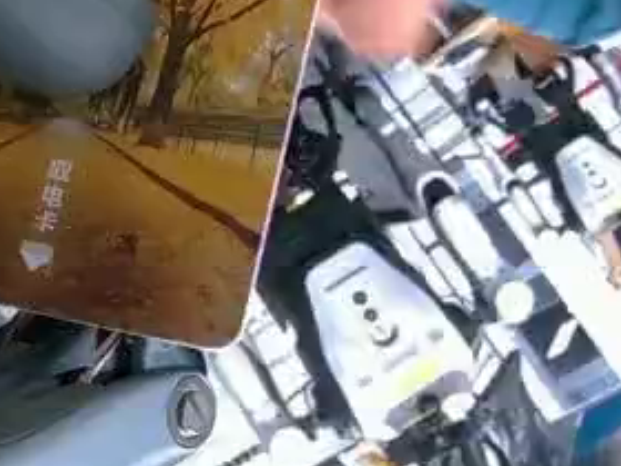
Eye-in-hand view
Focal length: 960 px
> What distance separates the point at (307, 404) from the point at (355, 367), in metres?
0.19
> please estimate depth for the point at (451, 371)
Use metres.
2.12
> So how far away from us is the point at (284, 353) in this picture, in metres?
2.20
> Report the depth value at the point at (355, 367). Use metres.
2.07
